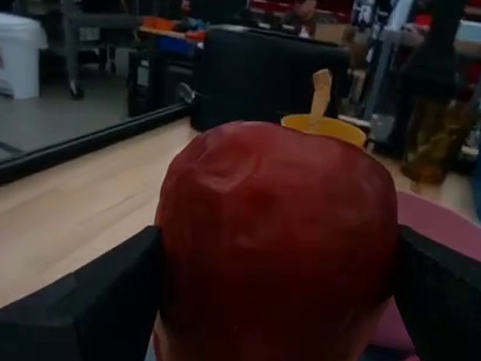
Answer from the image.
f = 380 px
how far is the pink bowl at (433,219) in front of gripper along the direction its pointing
It's 18.8cm.

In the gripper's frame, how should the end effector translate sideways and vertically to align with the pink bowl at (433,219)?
You'd move 14.4cm right and 8.1cm down.

